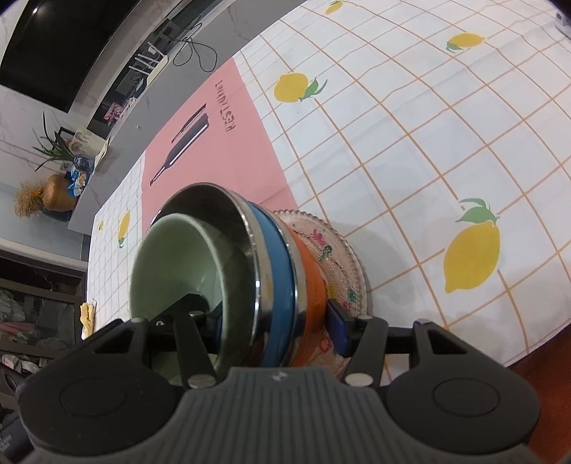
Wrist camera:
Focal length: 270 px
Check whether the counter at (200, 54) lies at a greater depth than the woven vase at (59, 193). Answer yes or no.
No
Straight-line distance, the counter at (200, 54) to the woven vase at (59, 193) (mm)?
1529 millimeters
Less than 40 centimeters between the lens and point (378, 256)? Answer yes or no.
Yes
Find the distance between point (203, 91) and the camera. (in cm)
44.5 centimeters
